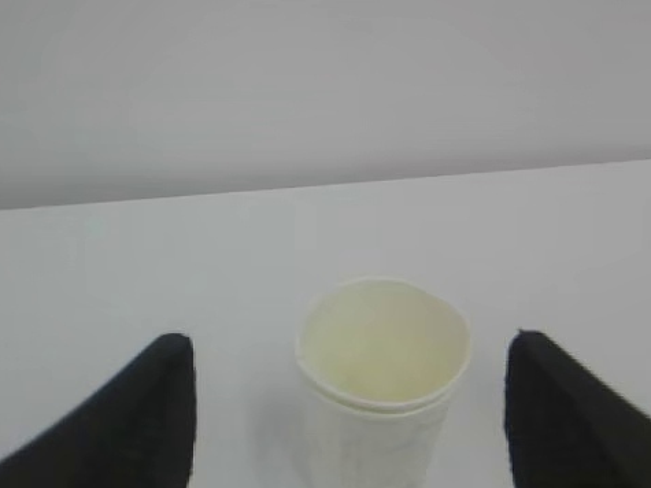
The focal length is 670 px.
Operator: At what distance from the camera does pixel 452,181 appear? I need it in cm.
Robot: Approx. 54.2 centimeters.
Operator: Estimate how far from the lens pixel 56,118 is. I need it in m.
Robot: Approx. 0.478 meters.
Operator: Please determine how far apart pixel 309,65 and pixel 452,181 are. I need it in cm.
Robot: Approx. 15.1 centimeters.
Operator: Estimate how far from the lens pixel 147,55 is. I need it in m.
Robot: Approx. 0.461 meters.
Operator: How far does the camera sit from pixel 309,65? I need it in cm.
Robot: Approx. 48.8 centimeters.
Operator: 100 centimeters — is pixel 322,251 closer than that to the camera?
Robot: Yes.
